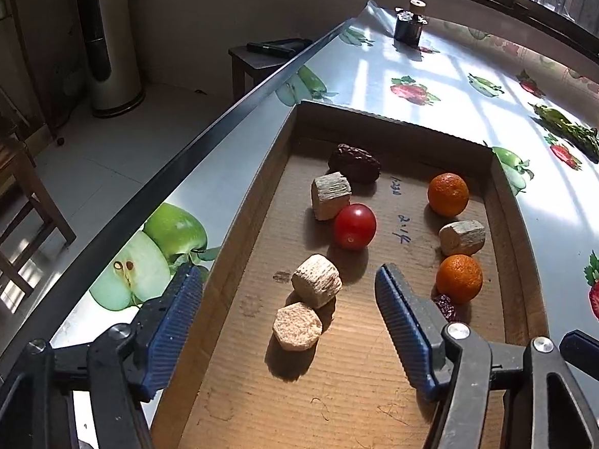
The physical width of the cherry tomato near column 354, row 224 comes out to 1.1 in.
Between the cherry tomato near column 354, row 224 and the pale beige chunk near column 297, row 325, the one that lies farther from the camera is the cherry tomato.
Looking through the camera, the orange near column 459, row 277 is about 6.7 in away.
